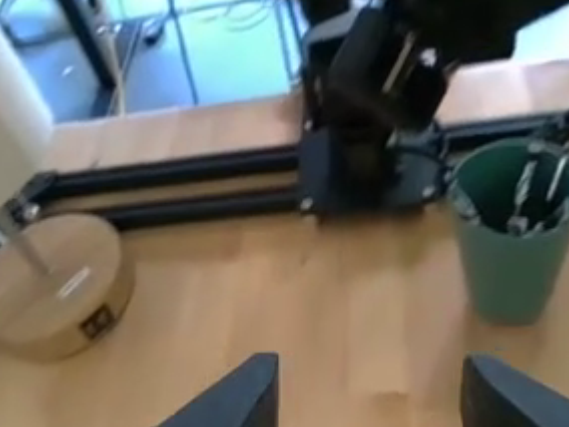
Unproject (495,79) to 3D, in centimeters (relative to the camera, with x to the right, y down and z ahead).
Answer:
(21.6, -13.6, 66.7)

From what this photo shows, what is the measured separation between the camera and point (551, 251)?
15.79 inches

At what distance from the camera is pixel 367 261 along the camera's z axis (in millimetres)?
550

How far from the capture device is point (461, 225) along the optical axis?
1.371 ft

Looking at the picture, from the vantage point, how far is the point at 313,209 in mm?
575

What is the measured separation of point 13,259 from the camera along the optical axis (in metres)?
0.595

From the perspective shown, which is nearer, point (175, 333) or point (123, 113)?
point (175, 333)

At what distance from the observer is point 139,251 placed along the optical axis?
61.6 cm

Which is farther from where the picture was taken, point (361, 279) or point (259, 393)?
point (361, 279)

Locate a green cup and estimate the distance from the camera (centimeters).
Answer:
(519, 245), 39.4 centimeters

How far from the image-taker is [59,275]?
1.871 feet

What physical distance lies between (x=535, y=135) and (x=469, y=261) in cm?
16.4

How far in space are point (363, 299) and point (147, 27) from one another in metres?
2.213

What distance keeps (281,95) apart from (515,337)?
380mm

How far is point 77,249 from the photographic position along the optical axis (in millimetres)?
587

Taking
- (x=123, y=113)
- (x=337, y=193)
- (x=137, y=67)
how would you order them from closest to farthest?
(x=337, y=193)
(x=123, y=113)
(x=137, y=67)

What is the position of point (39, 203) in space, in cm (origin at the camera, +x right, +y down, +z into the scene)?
(-25.1, -0.9, 67.5)

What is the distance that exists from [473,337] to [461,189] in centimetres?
12.0
